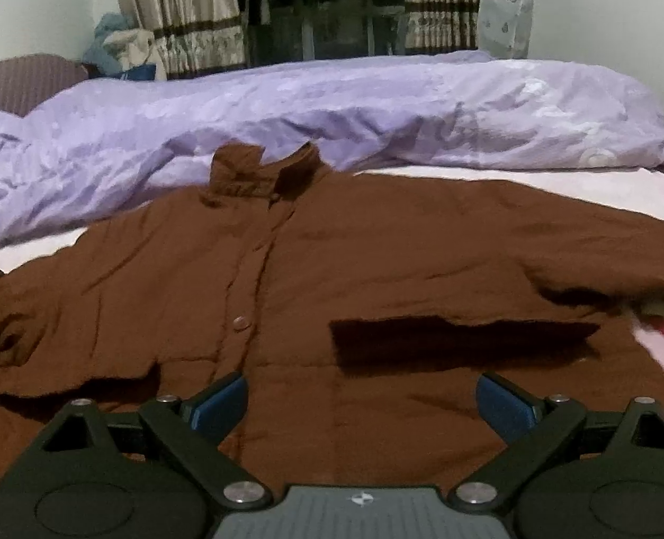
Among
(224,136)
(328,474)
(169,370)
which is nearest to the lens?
(328,474)

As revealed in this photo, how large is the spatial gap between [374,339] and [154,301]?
20.0 cm

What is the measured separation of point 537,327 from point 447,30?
2.542 m

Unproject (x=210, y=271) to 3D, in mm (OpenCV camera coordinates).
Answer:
(-112, 1, 351)

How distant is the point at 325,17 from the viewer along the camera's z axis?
3018 millimetres

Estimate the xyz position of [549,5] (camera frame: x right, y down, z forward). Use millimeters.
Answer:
(1161, -1488, 1545)

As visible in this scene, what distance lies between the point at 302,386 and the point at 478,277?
0.526 ft

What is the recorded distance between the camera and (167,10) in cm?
192.4

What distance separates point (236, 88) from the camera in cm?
80.7

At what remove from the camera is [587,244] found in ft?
1.001

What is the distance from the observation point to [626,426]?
0.062 meters

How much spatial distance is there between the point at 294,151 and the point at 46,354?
431mm

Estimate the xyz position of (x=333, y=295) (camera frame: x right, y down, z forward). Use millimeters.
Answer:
(1, 20, 306)

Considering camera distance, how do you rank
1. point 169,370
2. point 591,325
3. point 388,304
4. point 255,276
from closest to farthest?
point 591,325
point 169,370
point 388,304
point 255,276

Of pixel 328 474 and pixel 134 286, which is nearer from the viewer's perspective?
pixel 328 474

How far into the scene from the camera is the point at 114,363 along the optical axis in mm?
241

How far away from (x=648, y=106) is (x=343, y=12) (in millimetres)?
3117

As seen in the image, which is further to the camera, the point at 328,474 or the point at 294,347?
the point at 294,347

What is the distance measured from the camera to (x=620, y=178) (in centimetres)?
46.5

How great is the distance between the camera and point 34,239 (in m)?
0.533

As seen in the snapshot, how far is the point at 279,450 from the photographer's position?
0.644 ft

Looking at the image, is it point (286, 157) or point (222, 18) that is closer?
point (286, 157)

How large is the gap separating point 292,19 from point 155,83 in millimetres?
1941
